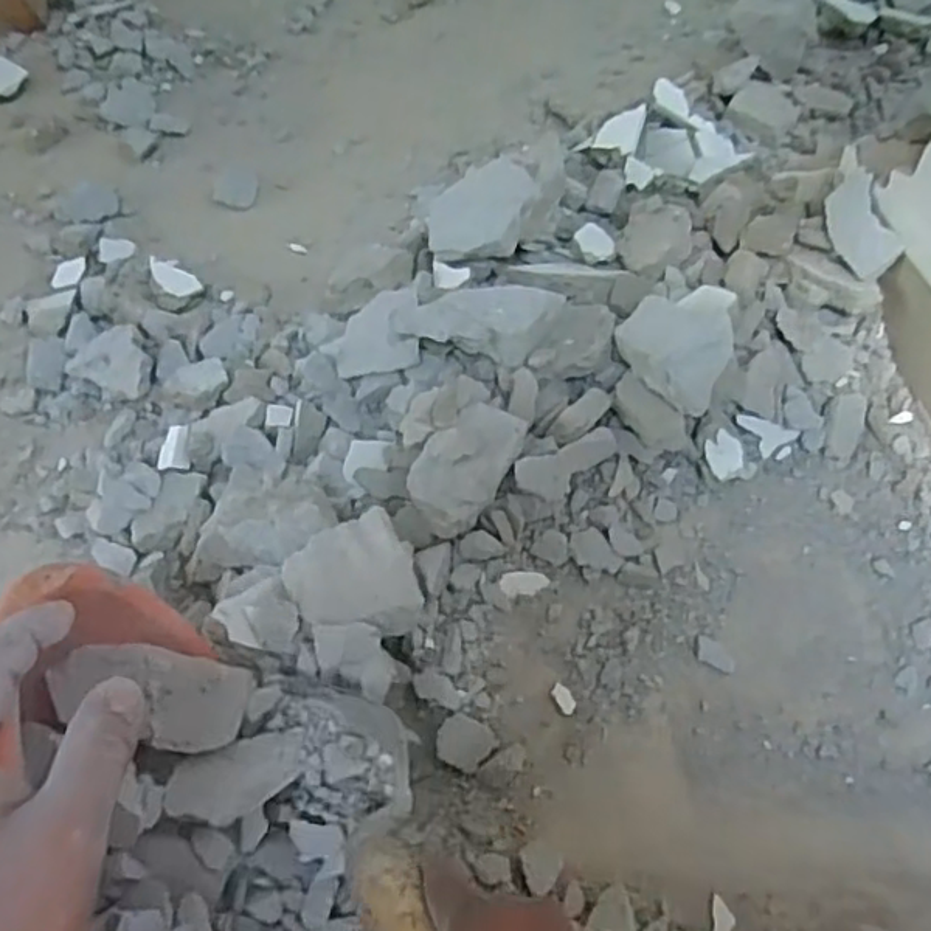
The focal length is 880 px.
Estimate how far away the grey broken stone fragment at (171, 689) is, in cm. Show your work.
Endpoints: (46, 673), (242, 719)
Real span ≈ 10.5 cm
Span in pixels = √((242 - 46)² + (719 - 673)²) = 201 px
Depth = focal length · real span / span in pixels = 880 · 10.5 / 201 = 46.0 cm
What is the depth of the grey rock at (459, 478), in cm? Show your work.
Endpoints: (510, 414), (434, 534)
Real span ≈ 9.8 cm
Span in pixels = √((510 - 434)² + (534 - 414)²) = 142 px
Depth = focal length · real span / span in pixels = 880 · 9.8 / 142 = 60.7 cm
